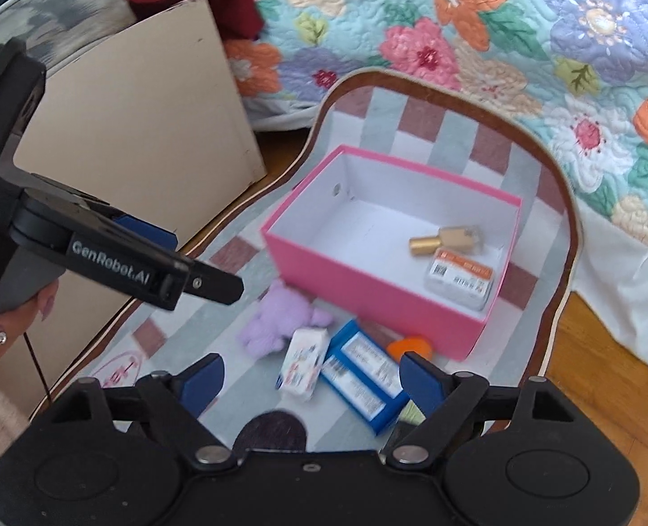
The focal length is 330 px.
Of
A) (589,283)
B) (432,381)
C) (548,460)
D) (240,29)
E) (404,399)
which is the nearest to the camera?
(548,460)

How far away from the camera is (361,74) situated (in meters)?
0.535

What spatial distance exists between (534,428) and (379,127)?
58.6 centimetres

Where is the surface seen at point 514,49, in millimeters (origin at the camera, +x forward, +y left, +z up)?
(297, -233, 264)

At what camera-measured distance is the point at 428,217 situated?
51.6 cm

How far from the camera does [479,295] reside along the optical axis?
1.295 ft

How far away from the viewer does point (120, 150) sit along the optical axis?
0.408 meters

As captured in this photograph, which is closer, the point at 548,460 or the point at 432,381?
the point at 548,460

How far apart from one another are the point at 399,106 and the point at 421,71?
79 millimetres

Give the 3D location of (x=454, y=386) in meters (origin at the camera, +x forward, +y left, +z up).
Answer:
(0.092, -0.040, -0.037)

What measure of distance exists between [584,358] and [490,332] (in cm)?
15.7

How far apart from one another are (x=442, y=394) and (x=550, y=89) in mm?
438

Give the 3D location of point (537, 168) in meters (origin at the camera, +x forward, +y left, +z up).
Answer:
(0.406, -0.314, 0.143)

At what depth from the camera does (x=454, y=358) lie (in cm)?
37.8

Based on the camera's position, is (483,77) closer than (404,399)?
No

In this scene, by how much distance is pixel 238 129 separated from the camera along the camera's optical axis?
0.565 meters

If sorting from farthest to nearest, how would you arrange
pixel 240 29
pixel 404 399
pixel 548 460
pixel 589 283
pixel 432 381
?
pixel 240 29, pixel 589 283, pixel 404 399, pixel 432 381, pixel 548 460

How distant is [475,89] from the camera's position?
44.4 centimetres

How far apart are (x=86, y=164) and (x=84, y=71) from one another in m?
0.137

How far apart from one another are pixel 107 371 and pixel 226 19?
2.079 feet

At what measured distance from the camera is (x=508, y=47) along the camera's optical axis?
302mm

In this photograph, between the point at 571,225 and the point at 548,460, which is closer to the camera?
the point at 548,460

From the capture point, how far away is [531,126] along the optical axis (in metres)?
0.387
